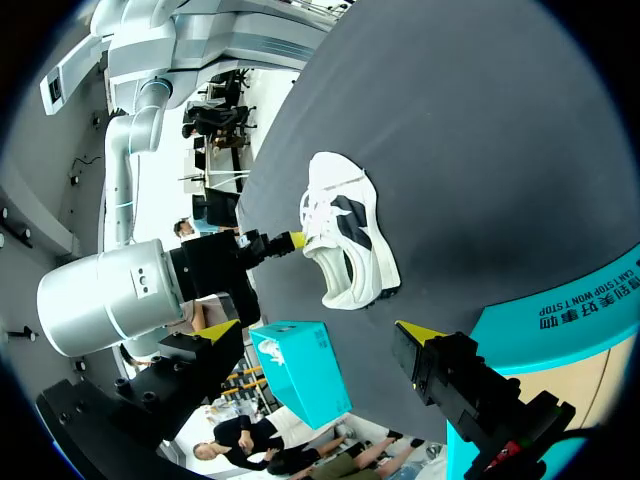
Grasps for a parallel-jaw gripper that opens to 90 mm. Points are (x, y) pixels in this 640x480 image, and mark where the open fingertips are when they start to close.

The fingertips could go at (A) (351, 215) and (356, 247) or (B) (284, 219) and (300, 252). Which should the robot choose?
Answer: B

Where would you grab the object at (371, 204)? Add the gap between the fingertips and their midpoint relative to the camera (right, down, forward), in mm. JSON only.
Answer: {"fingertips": [[287, 227], [293, 260]], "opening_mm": 47, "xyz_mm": [-38, -2, 296]}

